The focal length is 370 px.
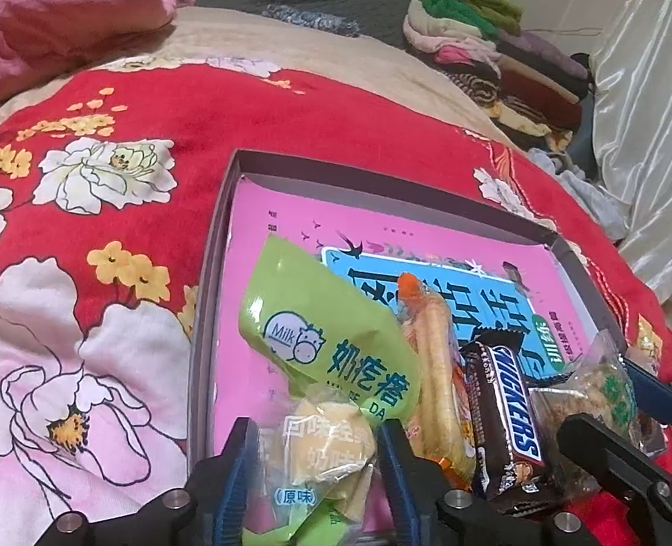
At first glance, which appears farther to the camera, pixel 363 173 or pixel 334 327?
pixel 363 173

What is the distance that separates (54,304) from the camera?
13.2 centimetres

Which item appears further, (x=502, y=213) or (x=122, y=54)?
(x=122, y=54)

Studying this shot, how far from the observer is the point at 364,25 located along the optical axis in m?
1.586

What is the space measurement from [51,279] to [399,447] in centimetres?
16.1

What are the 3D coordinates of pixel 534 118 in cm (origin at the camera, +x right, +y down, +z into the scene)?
(93.7, -77.3, 148.3)

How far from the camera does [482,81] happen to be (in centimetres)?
136.0

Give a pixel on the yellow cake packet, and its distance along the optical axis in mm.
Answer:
[323,462], 88 mm

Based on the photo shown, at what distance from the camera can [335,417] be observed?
97mm

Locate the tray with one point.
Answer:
(203, 342)

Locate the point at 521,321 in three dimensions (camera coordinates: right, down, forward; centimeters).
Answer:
(13.6, 3.1, 24.4)

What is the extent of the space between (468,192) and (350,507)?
1.185ft

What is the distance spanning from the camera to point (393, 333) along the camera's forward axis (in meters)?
0.121

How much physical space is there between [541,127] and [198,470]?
188.7 centimetres

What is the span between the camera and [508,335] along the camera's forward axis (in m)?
0.162

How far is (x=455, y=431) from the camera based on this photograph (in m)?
0.116

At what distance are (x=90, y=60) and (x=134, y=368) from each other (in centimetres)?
66.4

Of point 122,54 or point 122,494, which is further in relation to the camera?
point 122,54

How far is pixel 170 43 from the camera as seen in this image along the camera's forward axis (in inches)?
24.52
